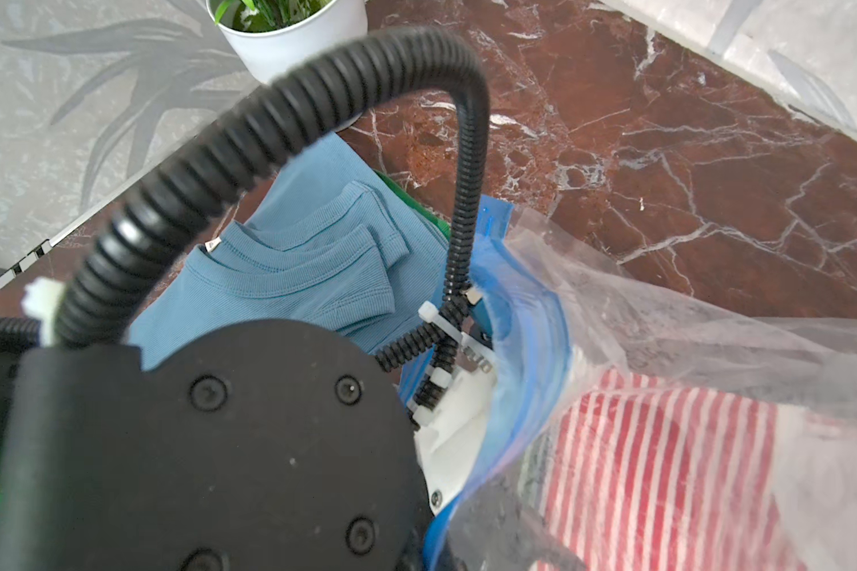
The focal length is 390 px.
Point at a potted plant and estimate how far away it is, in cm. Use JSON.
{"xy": [281, 21], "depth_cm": 32.0}
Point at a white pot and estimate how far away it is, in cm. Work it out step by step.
Location: (269, 52)
Edge pixels: (233, 48), (367, 18)
Size in pixels = √((367 − 233)² + (48 − 18)²) = 137 px
Physical size ≈ 11.5 cm
Depth = focal length × physical size ÷ size in pixels = 390 × 11.5 ÷ 137 = 32.7 cm
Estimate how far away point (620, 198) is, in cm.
33.6
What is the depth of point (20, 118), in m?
0.402
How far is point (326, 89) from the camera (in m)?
0.062
